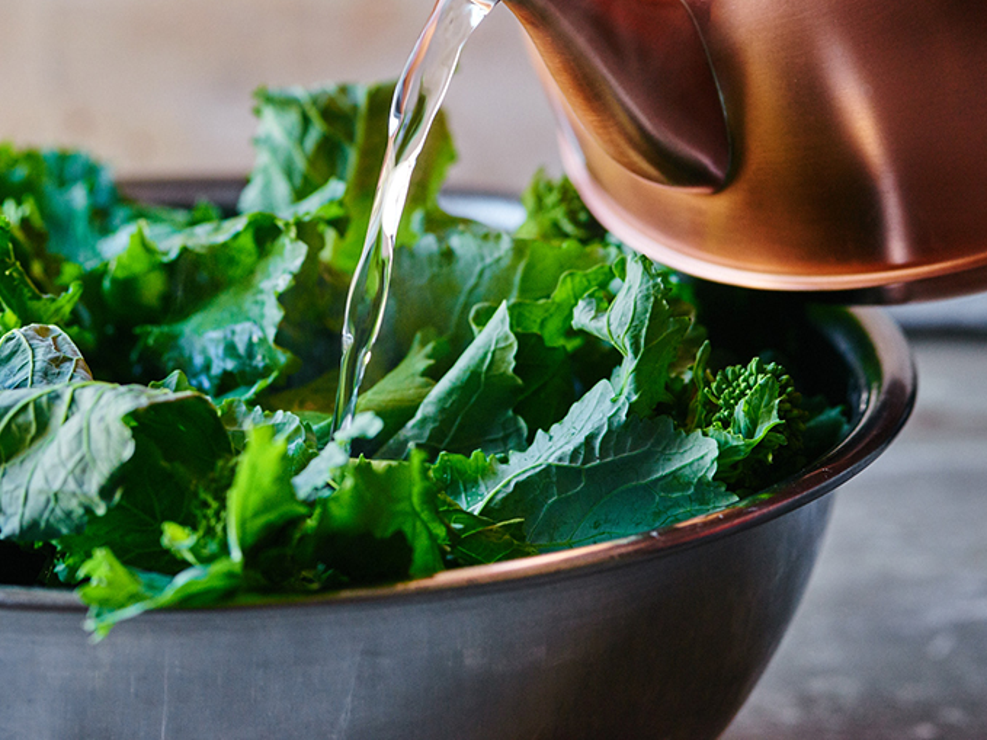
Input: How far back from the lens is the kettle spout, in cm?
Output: 45.8 cm
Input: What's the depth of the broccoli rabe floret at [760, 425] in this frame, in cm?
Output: 46.0 cm
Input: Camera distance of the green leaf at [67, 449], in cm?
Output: 40.6 cm
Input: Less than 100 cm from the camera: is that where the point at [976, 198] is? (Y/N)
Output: Y
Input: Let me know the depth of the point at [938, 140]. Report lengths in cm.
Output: 45.1 cm
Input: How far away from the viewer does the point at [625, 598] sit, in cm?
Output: 41.1 cm
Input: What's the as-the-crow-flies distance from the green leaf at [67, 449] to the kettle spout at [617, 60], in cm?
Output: 15.7 cm
